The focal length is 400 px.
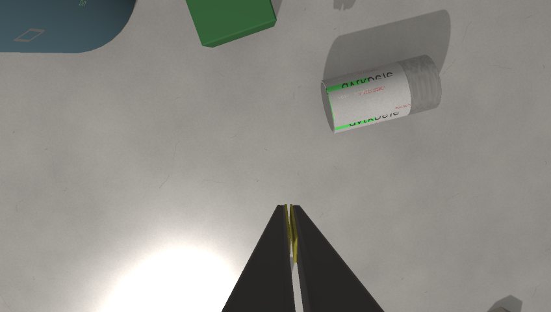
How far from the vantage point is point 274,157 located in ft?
0.683

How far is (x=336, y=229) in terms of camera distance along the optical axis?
8.64 inches

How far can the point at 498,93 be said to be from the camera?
0.204 m

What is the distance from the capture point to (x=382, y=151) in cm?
21.0

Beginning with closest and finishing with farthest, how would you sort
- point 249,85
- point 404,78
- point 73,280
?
point 404,78 → point 249,85 → point 73,280

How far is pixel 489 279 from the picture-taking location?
0.231 metres

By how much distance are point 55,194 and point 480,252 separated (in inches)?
9.29

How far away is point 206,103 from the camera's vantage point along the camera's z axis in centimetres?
20.0

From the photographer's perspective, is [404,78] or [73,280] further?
[73,280]

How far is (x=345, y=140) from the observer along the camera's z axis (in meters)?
0.207

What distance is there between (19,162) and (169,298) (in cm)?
10.8

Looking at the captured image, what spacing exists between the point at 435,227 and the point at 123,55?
0.188m

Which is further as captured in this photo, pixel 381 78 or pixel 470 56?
pixel 470 56

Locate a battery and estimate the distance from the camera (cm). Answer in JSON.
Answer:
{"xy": [381, 93], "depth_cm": 17.6}

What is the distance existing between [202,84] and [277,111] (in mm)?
40

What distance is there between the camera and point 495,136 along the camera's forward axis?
21.0 centimetres

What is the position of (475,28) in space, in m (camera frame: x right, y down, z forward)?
(0.099, -0.063, 0.196)

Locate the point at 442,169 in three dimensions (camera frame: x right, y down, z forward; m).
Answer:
(0.090, 0.007, 0.213)
